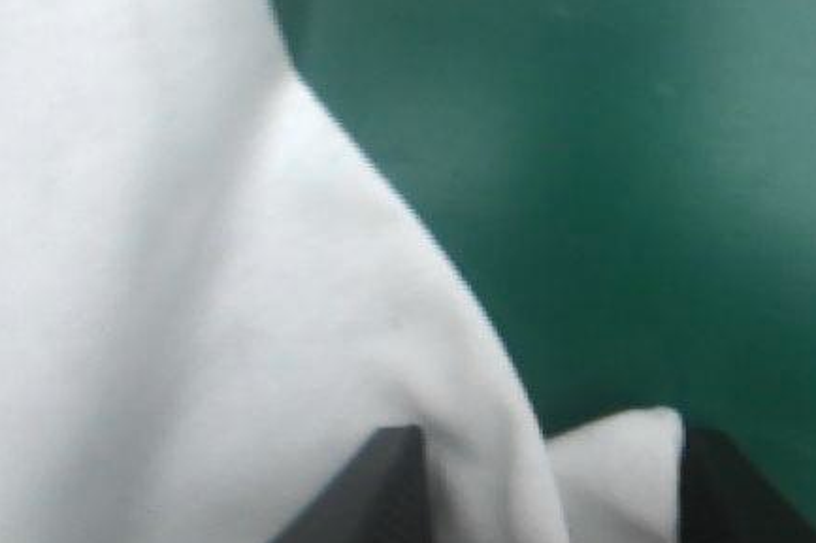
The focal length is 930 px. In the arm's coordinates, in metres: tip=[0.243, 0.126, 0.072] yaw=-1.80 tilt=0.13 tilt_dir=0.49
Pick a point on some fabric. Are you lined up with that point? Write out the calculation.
Fabric: pixel (193, 298)
Spot straight below the gripper: (547, 495)
Error right in the image ≈ -0.044 m
Error up in the image ≈ 0.027 m
Image right, in the arm's axes = (cos(yaw), sin(yaw)) = (cos(-1.80), sin(-1.80)) = (-0.227, -0.974)
Image up, in the arm's axes = (-sin(yaw), cos(yaw)) = (0.974, -0.227)
Move = error right × image right + error up × image up = -0.044 × (-0.227, -0.974) + 0.027 × (0.974, -0.227) = (0.036, 0.037) m
Target = tip + move = (0.243, 0.126) + (0.036, 0.037) = (0.279, 0.163) m
Length of the move = √(0.036² + 0.037²) = 0.052 m
Lined up (within 0.02 m)? 0.052 ≥ 0.02, so no
